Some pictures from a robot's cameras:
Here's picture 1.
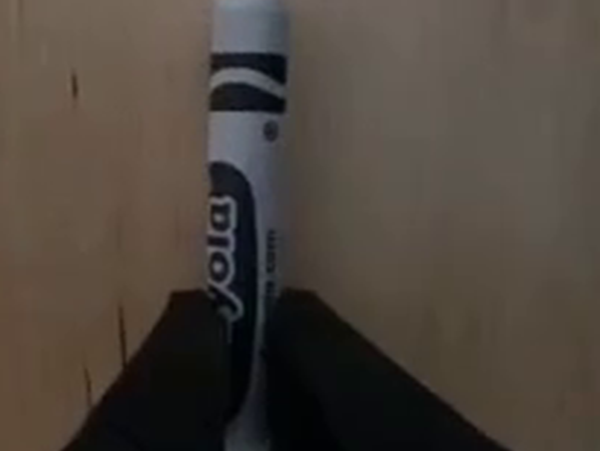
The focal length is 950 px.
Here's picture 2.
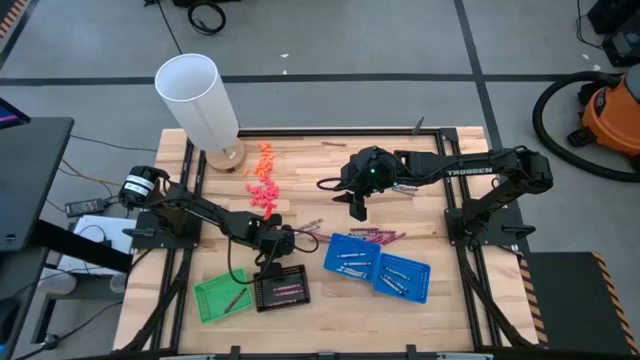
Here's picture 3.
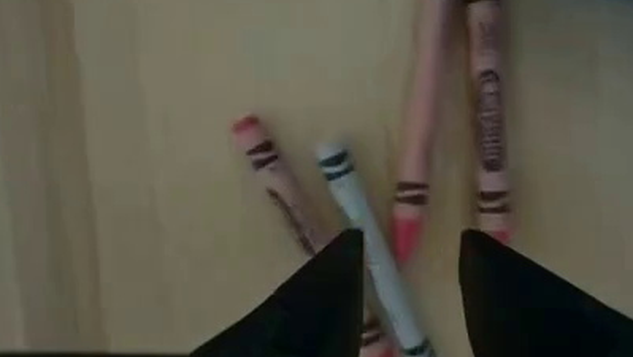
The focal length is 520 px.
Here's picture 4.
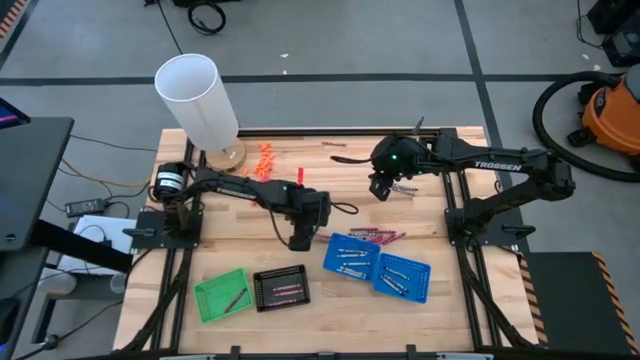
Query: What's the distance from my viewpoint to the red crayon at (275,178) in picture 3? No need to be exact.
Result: 15 centimeters.
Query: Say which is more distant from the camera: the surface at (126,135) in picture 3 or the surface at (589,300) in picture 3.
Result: The surface at (126,135) in picture 3.
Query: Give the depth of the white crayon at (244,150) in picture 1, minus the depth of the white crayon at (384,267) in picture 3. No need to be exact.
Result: -5 centimeters.
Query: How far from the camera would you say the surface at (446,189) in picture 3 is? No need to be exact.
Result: 15 centimeters.
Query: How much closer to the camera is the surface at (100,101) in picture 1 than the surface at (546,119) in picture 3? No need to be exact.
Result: 4 centimeters.
